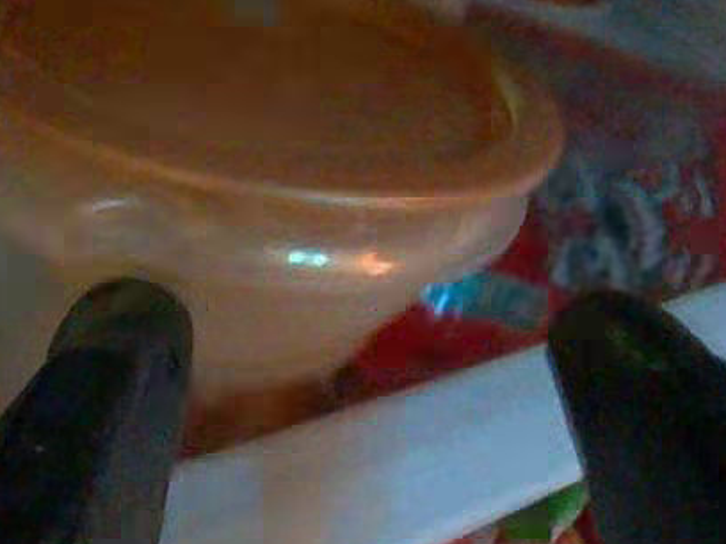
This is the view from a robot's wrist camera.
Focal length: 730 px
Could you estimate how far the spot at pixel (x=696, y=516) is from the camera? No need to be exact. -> About 7 centimeters
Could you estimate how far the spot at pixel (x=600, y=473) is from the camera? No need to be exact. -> About 9 centimeters
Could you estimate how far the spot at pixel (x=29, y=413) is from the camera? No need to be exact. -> About 6 centimeters
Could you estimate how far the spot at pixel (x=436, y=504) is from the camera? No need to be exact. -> About 16 centimeters
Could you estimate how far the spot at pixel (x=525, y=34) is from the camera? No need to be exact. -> About 38 centimeters
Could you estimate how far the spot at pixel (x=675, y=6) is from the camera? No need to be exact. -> About 43 centimeters
